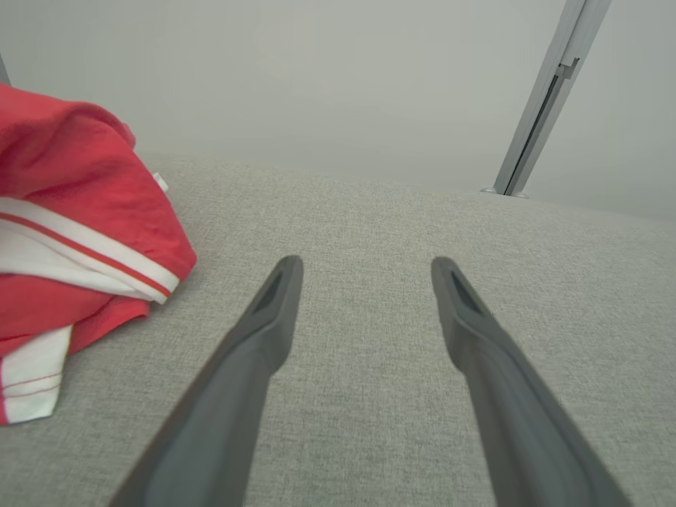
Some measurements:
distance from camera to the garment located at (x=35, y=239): 7.0 in
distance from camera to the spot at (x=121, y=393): 6.9 in
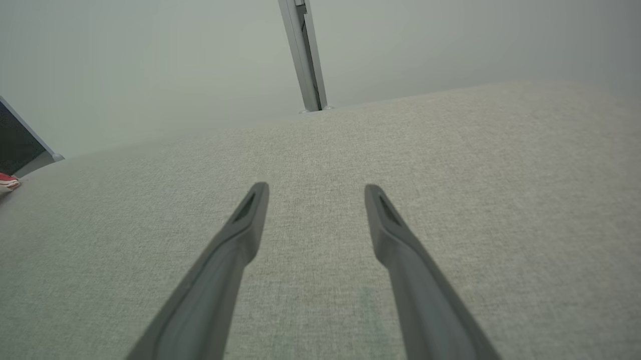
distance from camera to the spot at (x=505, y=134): 9.5 in
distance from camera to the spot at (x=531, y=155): 8.4 in
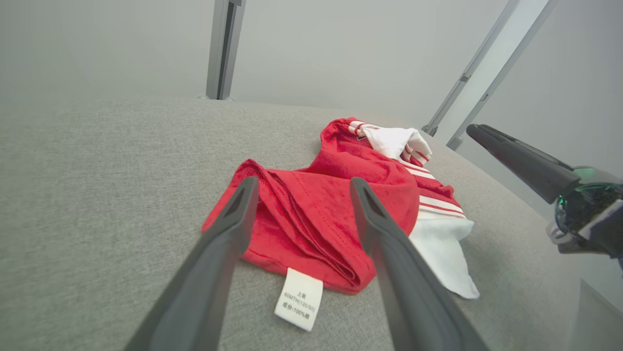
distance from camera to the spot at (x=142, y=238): 5.9 in
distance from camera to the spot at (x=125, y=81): 20.4 in
